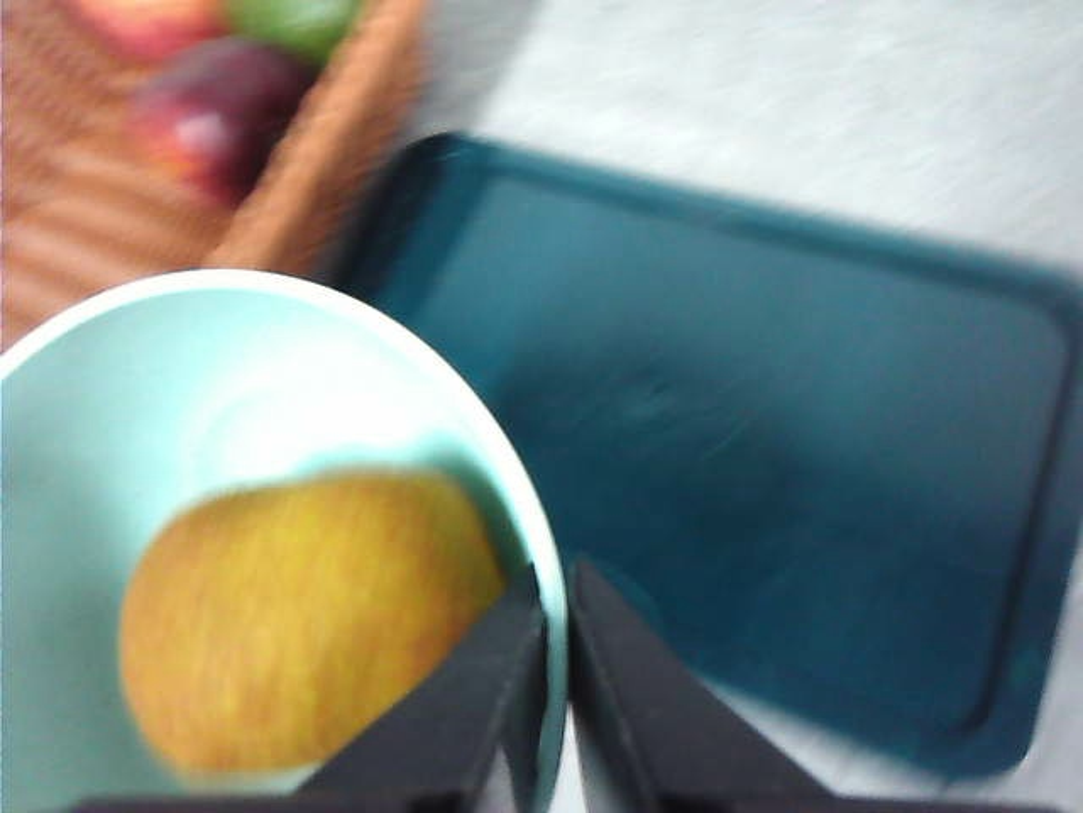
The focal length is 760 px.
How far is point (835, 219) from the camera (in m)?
0.273
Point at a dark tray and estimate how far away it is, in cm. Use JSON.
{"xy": [802, 424], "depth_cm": 25.3}
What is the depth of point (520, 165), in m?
0.305
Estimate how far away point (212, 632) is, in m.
0.121
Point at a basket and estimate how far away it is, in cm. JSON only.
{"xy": [92, 221], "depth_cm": 33.1}
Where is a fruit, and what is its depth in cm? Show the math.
Location: (212, 114)
Edges: (173, 177), (250, 41)
Size in the image = sqrt((250 - 173)**2 + (177 - 41)**2) = 156 px
Actual size ~ 5.6 cm
Depth = focal length * actual size / size in the image = 760 * 5.6 / 156 = 27.3 cm
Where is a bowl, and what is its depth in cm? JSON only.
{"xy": [181, 388], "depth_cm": 14.3}
